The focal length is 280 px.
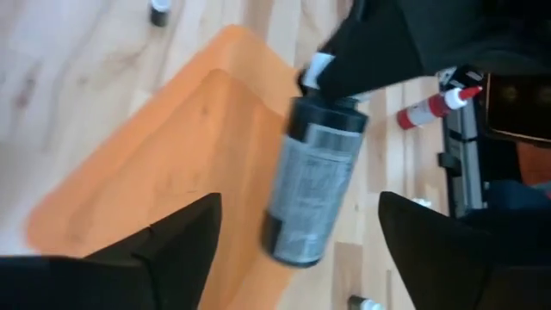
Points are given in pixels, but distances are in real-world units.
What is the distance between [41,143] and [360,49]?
0.276 meters

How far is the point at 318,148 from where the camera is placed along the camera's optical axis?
109mm

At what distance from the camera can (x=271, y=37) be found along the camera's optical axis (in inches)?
15.33

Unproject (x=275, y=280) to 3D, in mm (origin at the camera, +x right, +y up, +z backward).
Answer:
(-3, -135, -307)

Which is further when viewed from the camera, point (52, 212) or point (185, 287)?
point (52, 212)

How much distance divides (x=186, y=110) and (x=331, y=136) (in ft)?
0.780

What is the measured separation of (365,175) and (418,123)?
13.7 centimetres

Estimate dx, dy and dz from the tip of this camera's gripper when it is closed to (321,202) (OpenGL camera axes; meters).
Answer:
(0.008, 0.000, -0.006)

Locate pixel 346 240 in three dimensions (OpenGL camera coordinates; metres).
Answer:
(0.090, -0.108, -0.363)

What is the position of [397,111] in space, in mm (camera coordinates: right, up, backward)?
(206, 79, -477)

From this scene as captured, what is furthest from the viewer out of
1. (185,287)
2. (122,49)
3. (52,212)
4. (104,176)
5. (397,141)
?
(397,141)

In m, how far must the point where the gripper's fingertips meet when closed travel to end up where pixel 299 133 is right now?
0.029

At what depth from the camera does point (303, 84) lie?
11.7 cm

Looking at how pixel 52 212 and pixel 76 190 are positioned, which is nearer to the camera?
pixel 52 212

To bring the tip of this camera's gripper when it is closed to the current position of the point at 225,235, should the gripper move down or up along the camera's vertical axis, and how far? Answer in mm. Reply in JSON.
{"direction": "down", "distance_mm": 63}

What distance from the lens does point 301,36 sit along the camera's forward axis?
0.417 metres

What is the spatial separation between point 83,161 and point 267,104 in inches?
8.12

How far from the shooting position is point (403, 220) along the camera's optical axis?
88 millimetres

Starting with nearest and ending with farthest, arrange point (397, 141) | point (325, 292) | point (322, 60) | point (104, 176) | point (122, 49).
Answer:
1. point (322, 60)
2. point (104, 176)
3. point (122, 49)
4. point (325, 292)
5. point (397, 141)

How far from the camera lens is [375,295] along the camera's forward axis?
362 mm

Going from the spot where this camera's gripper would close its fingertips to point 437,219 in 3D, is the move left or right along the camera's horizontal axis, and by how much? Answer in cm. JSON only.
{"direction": "right", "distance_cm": 3.6}

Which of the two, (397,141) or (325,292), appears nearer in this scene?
(325,292)

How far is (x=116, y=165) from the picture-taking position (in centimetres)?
26.2

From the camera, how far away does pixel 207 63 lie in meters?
0.301

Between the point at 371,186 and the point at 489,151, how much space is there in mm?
2245

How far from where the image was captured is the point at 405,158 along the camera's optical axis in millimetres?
454

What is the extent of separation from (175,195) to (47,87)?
0.151m
